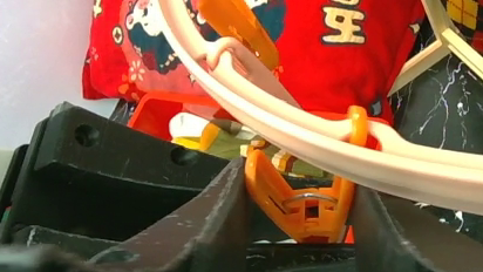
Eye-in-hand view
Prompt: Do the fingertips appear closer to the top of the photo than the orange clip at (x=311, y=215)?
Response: yes

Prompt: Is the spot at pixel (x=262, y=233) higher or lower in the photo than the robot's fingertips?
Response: lower

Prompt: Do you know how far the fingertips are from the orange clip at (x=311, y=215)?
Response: about 1.6 centimetres

